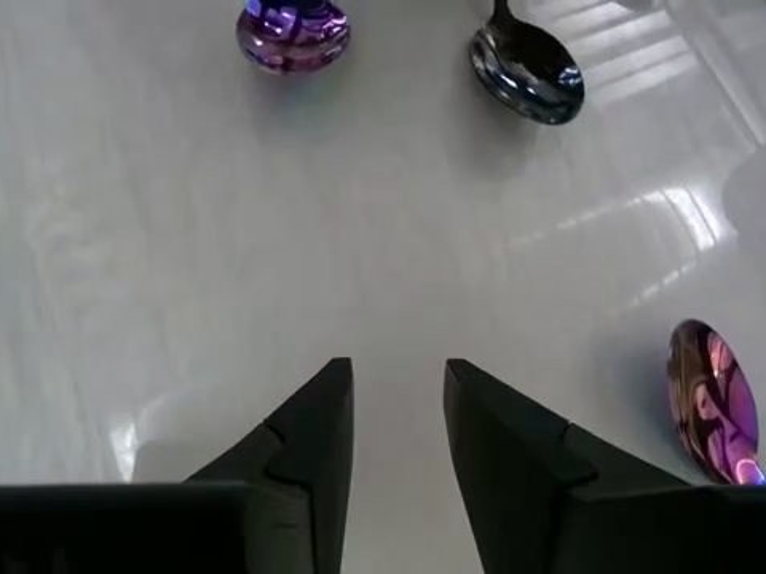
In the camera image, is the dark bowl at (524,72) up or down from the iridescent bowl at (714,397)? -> up
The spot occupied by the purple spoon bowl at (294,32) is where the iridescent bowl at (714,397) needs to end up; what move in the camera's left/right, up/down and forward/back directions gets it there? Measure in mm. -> 150 left; 130 up; 2 back
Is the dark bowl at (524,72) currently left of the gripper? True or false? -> false
